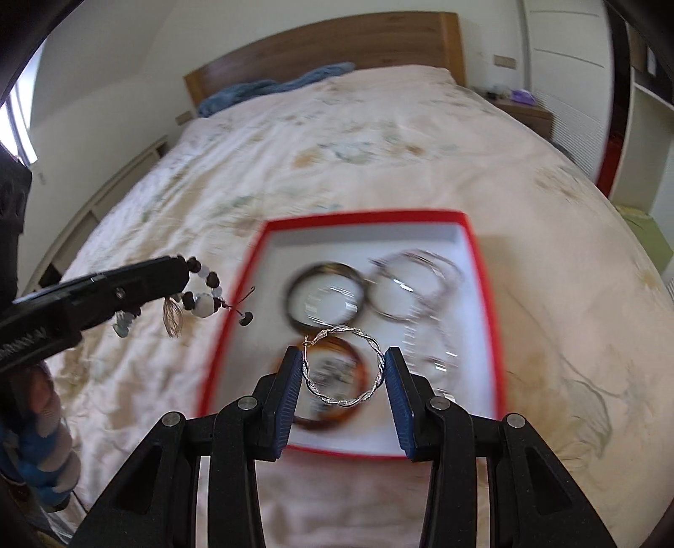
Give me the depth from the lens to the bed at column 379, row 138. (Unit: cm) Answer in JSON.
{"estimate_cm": 45.3}
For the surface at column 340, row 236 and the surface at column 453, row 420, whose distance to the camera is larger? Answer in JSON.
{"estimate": "surface at column 340, row 236"}
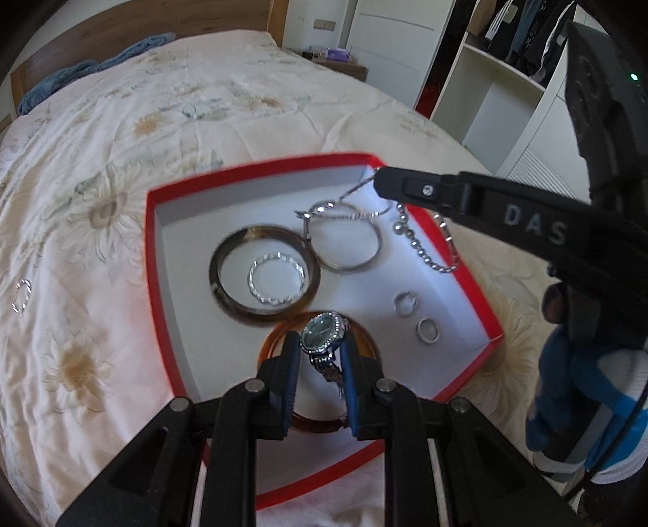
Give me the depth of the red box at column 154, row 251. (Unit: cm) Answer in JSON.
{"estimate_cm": 13.6}
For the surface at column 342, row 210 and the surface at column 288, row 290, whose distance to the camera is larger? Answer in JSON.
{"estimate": "surface at column 342, row 210"}
